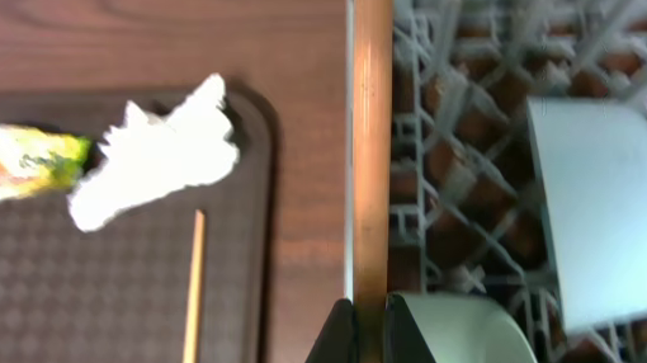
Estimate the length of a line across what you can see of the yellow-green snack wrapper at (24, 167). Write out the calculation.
Actual size ≈ 5.4 cm
Endpoints: (24, 127), (24, 197)
Apparent size = 197 - 127 = 70 px
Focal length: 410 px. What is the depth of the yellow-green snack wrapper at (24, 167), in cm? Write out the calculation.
Depth = focal length * actual size / apparent size = 410 * 5.4 / 70 = 31.6 cm
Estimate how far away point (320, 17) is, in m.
0.34
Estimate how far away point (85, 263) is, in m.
0.30
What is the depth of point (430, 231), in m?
0.28
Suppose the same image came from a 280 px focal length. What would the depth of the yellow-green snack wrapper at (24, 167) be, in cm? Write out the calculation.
Depth = focal length * actual size / apparent size = 280 * 5.4 / 70 = 21.6 cm
